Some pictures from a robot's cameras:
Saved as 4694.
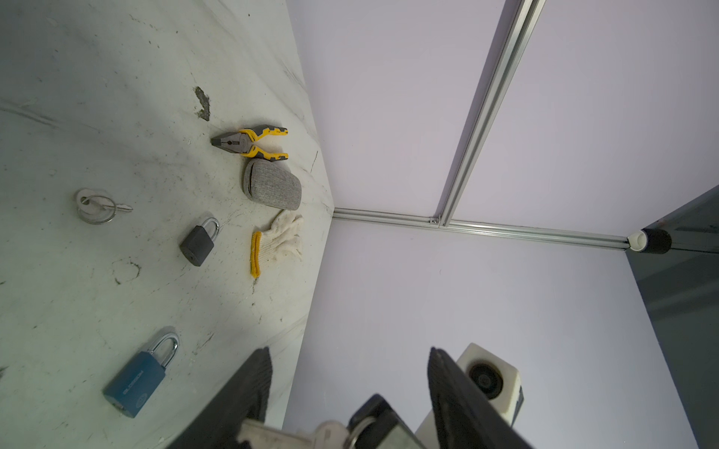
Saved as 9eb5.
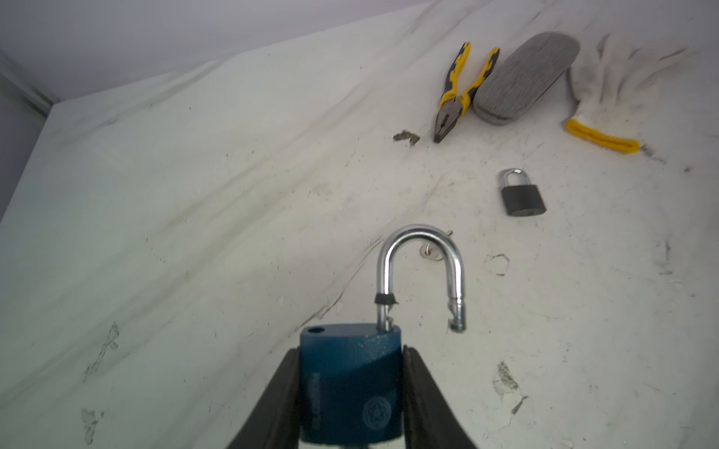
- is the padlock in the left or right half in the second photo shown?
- Right
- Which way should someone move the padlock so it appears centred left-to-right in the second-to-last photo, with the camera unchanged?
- Right
